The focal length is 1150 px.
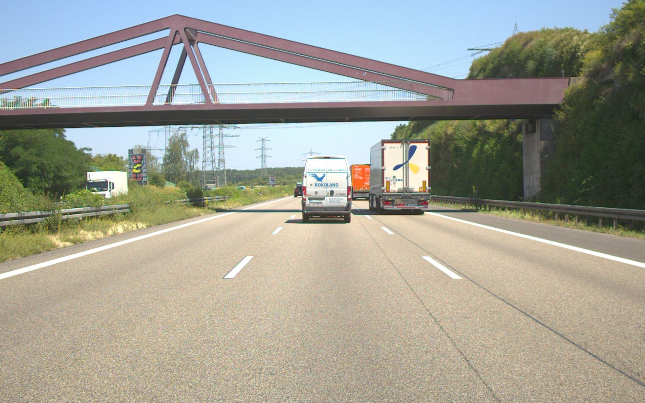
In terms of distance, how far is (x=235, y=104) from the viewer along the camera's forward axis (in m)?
66.9

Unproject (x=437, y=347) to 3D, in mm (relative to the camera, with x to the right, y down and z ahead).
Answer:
(1104, 1402, 10867)

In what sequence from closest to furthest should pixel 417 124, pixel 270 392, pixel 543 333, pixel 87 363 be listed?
pixel 270 392
pixel 87 363
pixel 543 333
pixel 417 124

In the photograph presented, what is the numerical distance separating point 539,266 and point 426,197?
38.5 m

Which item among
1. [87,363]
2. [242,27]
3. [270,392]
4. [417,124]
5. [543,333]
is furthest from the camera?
[242,27]

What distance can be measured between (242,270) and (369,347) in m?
9.49

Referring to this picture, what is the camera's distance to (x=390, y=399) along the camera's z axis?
325 inches

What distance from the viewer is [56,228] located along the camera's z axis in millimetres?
33577

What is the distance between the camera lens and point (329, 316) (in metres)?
13.6

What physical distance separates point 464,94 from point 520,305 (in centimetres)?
5264

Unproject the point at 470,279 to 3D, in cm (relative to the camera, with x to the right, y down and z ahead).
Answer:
(247, 133, 1891)

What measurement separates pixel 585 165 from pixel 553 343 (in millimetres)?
47282

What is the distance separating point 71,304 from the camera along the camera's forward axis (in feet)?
48.3

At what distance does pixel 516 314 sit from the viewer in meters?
13.7

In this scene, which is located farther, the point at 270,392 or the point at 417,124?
the point at 417,124

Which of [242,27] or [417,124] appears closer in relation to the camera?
[417,124]

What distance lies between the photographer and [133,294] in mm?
16161

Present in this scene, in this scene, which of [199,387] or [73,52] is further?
[73,52]

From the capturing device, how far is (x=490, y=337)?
38.2ft

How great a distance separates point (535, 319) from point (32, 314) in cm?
589

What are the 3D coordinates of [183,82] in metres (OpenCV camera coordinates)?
(-8.74, -7.31, 73.58)

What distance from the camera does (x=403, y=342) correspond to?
11252mm

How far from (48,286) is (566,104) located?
175 ft
